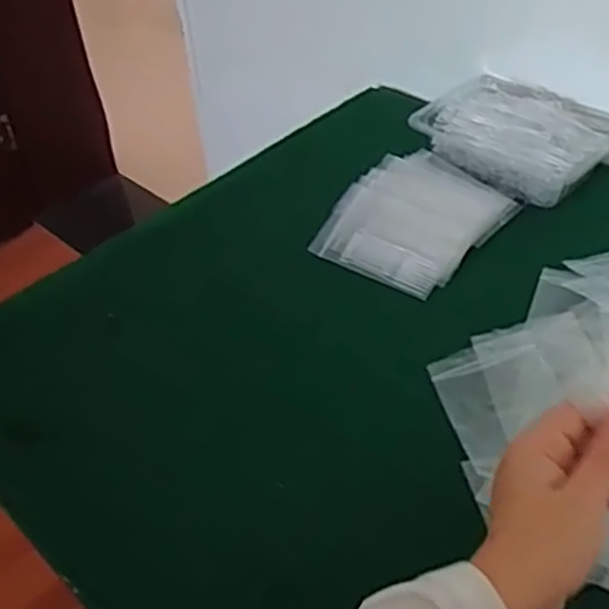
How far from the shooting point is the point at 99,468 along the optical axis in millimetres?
639

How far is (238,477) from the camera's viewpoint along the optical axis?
0.74m

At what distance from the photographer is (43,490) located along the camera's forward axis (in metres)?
0.61

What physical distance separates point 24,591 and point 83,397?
0.89 m

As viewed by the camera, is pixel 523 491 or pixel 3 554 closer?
pixel 523 491

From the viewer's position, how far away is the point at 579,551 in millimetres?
386

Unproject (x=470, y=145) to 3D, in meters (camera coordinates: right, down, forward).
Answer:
(0.156, -0.149, 0.733)

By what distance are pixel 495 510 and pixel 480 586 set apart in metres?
0.04

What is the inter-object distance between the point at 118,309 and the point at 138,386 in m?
0.07

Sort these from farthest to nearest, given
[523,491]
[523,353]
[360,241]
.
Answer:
[360,241], [523,353], [523,491]

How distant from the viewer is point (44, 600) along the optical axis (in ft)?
4.37

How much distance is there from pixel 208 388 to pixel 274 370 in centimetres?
7.2

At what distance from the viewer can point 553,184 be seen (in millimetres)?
695

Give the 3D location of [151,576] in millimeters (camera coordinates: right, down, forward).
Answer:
(-140, 249, 712)

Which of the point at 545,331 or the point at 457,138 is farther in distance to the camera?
the point at 457,138

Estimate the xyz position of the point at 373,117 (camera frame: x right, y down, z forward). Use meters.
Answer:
(0.078, -0.212, 0.885)

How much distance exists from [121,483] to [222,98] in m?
0.56

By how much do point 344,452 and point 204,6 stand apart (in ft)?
1.94

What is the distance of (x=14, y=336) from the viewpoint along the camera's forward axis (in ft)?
2.09

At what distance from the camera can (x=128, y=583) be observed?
2.293ft

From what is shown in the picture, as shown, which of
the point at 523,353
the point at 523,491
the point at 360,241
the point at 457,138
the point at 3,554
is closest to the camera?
the point at 523,491

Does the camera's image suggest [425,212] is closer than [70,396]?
No

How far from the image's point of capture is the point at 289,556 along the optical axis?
786 millimetres
